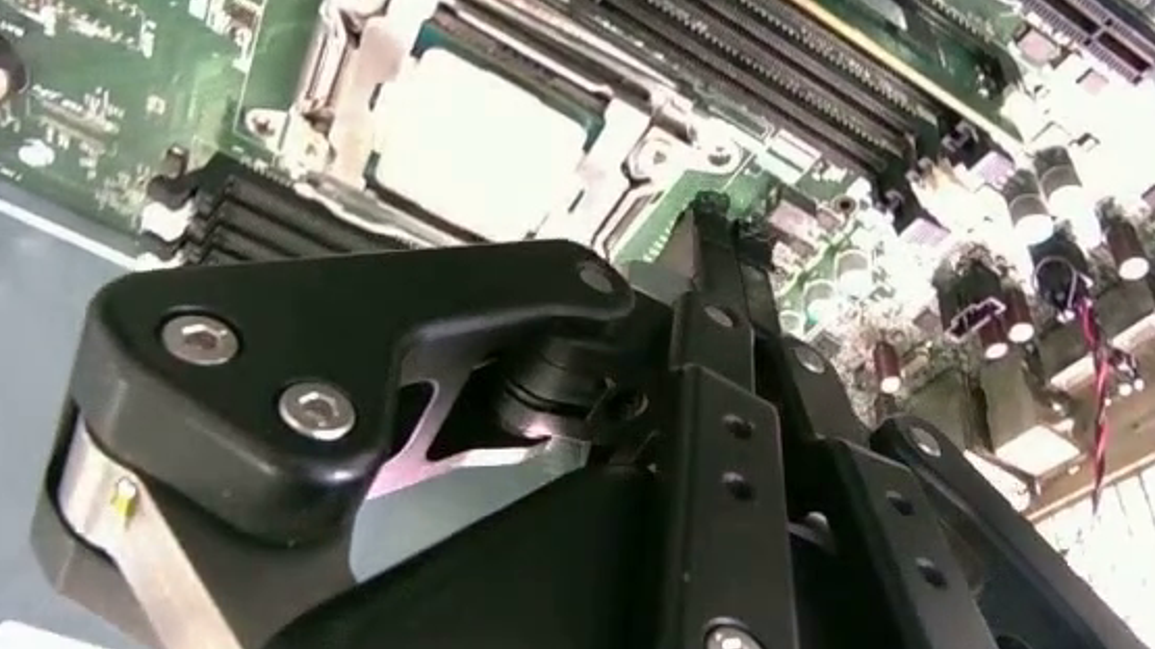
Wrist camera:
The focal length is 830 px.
1. To grasp the cpu, what opening width is needed? A rough figure will do. Reply in plain English.
The true width of the cpu is 0.05 meters.
2. How far does the cover lie from the point of view of this shot? A rough figure will do. Reply in plain English.
From where the picture was taken, the cover is about 0.17 meters away.
3. Q: distance between the cpu located at column 483, row 134 and the cover located at column 371, row 15? A rough figure will do. Reply in plain English.
distance from the cpu to the cover is roughly 0.03 meters
